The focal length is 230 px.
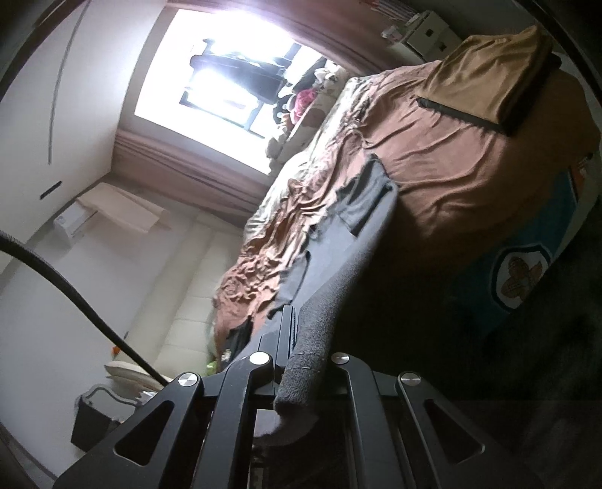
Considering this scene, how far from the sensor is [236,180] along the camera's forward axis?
2.027 metres

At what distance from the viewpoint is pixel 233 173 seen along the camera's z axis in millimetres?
2001

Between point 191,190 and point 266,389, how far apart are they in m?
2.299

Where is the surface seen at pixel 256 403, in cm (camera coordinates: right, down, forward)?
(-1.4, 5.3, 6.9)

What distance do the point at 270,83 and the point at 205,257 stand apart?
176.6cm

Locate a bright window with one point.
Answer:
(216,90)

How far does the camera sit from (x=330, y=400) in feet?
0.231

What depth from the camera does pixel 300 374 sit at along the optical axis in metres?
0.074

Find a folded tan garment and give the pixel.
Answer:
[485,75]

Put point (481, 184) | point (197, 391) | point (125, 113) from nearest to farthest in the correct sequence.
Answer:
point (197, 391)
point (481, 184)
point (125, 113)

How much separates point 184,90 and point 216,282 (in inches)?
82.35

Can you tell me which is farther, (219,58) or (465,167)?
(219,58)

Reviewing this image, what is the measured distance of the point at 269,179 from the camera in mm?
2074

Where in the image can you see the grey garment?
(339, 241)

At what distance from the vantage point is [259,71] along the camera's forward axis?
174.1 cm

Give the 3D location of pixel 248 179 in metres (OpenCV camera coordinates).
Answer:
(-0.445, -0.666, 2.049)

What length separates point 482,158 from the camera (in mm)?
196

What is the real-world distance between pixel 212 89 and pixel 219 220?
1.447 meters

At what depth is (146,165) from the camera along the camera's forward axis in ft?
6.180

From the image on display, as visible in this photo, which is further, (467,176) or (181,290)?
(181,290)
